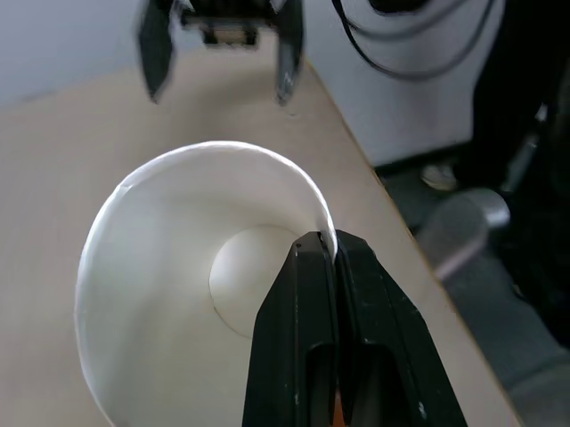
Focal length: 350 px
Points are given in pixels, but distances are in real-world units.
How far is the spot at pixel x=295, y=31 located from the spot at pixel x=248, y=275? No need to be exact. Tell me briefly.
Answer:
roughly 14 cm
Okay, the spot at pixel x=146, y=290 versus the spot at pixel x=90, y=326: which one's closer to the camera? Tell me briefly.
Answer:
Pretty sure it's the spot at pixel x=90, y=326.
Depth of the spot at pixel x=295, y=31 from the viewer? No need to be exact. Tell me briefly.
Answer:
That's 20 cm.
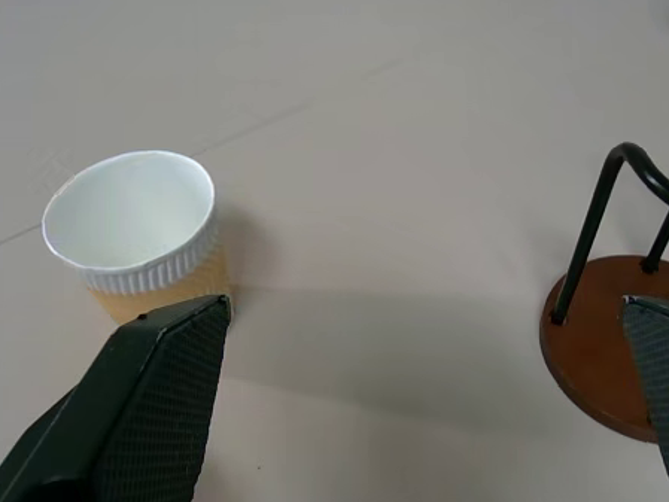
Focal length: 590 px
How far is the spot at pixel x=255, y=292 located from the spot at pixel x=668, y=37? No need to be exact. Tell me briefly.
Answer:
roughly 40 cm
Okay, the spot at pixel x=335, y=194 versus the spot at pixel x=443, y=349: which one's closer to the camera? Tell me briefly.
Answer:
Pretty sure it's the spot at pixel x=443, y=349.
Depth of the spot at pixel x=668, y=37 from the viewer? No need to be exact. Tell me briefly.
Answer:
That's 47 cm.
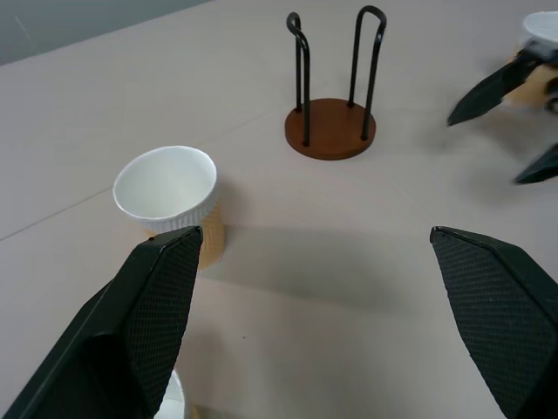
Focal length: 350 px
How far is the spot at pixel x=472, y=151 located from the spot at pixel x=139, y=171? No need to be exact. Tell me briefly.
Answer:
roughly 33 cm
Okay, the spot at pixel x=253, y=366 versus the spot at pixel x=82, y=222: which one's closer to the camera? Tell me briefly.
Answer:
Pretty sure it's the spot at pixel x=253, y=366.
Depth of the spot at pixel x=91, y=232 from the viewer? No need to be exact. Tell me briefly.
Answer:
That's 34 cm.
